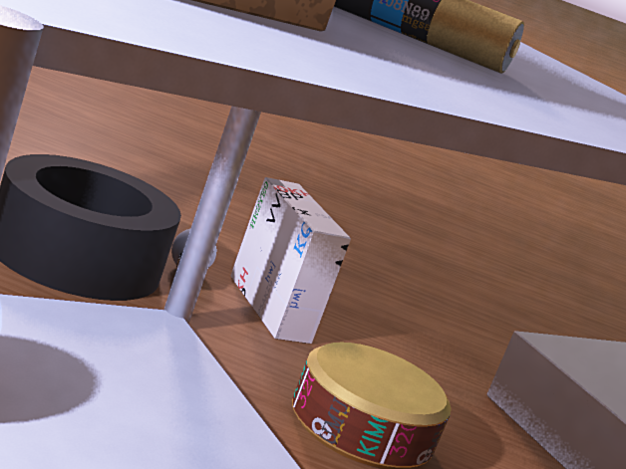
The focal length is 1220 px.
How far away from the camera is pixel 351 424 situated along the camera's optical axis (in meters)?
0.651

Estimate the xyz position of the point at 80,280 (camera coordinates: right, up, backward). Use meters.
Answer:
(-0.139, -0.027, -0.730)

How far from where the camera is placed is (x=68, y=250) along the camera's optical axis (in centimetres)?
72.3

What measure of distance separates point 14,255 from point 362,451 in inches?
9.58

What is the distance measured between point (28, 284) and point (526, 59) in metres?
0.373

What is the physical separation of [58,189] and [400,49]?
0.465 metres

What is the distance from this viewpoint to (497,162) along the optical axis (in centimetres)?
151.4

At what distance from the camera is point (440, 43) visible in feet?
1.321

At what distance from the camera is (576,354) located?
78.9 centimetres

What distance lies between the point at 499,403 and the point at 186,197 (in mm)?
318

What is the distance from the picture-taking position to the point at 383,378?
68.4 centimetres

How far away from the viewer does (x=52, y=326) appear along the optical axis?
0.664 meters

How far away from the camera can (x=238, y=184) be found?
41.64 inches

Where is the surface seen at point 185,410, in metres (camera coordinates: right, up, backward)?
(-0.065, -0.090, -0.627)

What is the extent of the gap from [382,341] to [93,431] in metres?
0.298

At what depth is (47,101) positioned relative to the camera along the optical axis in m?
1.097

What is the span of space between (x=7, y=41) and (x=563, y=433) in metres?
0.577

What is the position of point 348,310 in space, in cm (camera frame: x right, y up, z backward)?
(2.5, -5.3, -86.6)
